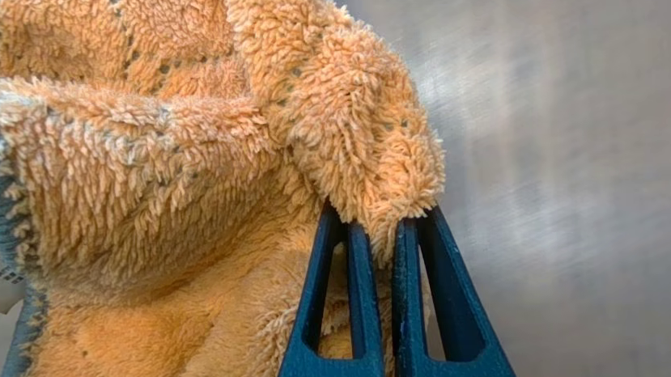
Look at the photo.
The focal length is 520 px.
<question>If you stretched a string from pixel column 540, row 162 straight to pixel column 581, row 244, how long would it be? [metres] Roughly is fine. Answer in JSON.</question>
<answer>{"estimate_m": 0.03}</answer>
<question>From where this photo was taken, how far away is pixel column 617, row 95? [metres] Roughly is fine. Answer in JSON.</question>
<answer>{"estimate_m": 0.15}</answer>
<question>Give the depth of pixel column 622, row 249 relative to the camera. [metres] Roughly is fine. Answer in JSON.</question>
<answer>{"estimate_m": 0.15}</answer>
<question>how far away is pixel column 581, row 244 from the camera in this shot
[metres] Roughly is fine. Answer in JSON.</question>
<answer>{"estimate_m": 0.16}</answer>
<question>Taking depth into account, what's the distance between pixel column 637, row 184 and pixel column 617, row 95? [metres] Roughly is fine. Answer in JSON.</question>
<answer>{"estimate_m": 0.03}</answer>
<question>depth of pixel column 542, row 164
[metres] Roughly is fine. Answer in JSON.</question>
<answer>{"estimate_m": 0.15}</answer>
